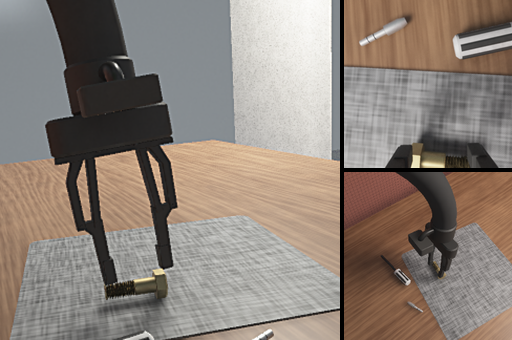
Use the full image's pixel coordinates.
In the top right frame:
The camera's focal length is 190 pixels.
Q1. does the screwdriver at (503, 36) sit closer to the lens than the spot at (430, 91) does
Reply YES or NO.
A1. YES.

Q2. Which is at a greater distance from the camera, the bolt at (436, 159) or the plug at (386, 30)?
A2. The plug.

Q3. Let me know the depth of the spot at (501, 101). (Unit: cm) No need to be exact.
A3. 18 cm.

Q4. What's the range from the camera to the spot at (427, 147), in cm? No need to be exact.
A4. 18 cm.

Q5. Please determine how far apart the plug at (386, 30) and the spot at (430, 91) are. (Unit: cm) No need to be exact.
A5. 8 cm.

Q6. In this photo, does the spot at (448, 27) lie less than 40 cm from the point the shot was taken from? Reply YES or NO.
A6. YES.

